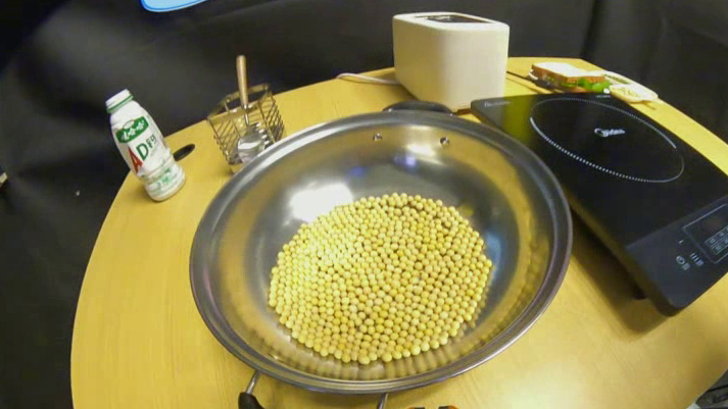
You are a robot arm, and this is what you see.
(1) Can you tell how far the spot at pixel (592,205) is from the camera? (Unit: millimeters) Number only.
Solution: 215
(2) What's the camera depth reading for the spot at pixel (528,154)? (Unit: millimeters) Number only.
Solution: 234
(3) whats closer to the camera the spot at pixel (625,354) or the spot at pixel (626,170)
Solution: spot at pixel (625,354)
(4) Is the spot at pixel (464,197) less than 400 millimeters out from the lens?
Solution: yes
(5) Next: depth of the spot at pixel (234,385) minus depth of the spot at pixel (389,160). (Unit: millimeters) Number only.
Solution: -115
